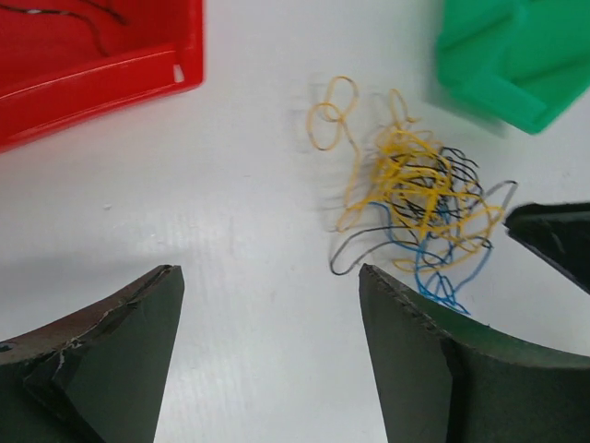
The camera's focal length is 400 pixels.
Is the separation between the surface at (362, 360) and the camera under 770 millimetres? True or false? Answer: true
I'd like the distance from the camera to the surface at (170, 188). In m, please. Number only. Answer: 0.240
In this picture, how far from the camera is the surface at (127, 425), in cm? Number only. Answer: 9.3
